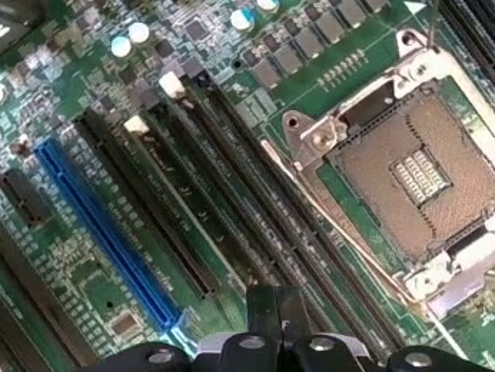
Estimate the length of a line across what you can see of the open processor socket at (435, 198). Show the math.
Physical span ~ 8.6 cm
Edges: (358, 93), (489, 272)
Span in pixels = sqrt((489 - 358)**2 + (272 - 93)**2) = 222 px
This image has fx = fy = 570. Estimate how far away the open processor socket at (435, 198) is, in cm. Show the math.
Distance = focal length * physical span / span in pixels = 570 * 8.6 / 222 = 22.1 cm
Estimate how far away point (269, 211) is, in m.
0.226
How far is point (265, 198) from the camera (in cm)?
22.8
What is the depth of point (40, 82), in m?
0.237
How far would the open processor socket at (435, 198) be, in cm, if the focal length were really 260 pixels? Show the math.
Distance = focal length * physical span / span in pixels = 260 * 8.6 / 222 = 10.1 cm
